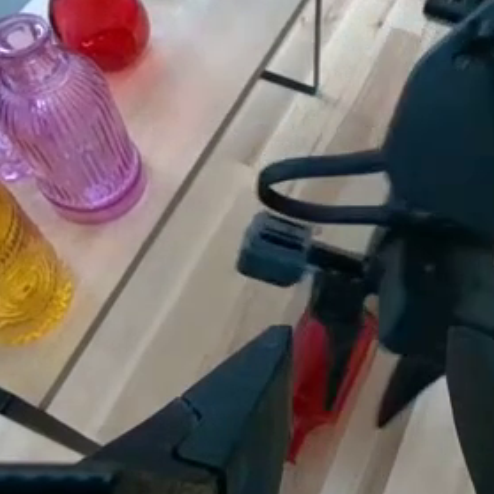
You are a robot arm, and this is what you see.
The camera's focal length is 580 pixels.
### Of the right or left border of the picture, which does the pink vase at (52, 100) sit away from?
right

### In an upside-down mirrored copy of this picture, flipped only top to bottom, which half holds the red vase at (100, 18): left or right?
left

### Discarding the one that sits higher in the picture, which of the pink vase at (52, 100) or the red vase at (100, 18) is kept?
the pink vase

